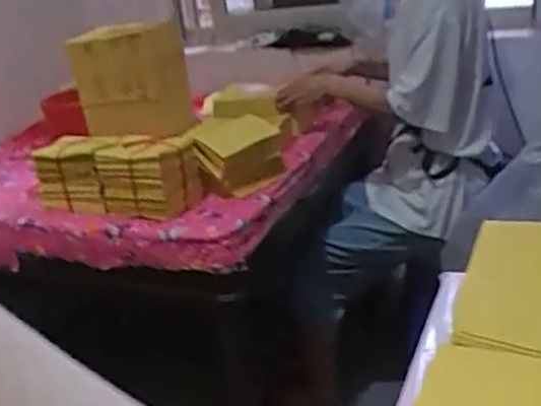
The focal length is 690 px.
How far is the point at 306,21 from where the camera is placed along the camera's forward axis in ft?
7.007

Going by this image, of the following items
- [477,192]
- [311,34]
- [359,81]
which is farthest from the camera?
[311,34]

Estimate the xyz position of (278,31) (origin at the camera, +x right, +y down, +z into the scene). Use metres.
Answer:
(0.025, -0.528, 2.121)

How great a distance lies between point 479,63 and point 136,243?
0.942 metres

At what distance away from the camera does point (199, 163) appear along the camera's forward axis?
4.591 ft

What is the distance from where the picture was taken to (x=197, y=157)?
4.584 ft

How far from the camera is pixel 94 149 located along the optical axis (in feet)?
4.515

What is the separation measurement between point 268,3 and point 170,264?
3.760 feet

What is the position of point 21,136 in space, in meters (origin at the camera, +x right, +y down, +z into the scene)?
(-0.694, -0.185, 1.895)

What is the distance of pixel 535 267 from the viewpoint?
33.90 inches

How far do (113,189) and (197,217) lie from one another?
0.178 m

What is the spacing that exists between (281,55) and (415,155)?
655mm

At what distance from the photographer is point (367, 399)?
2017 mm

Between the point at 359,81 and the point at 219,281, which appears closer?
the point at 219,281

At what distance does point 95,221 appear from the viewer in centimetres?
140.7

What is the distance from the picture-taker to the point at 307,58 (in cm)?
223.4

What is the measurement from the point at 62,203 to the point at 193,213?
0.311m

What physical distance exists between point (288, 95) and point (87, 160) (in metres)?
0.515

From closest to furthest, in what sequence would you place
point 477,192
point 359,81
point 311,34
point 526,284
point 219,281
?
point 526,284
point 219,281
point 477,192
point 359,81
point 311,34

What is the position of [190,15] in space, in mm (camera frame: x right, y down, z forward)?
(-275, -642, 2346)

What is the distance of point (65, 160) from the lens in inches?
56.33

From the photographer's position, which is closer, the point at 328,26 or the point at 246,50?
the point at 328,26
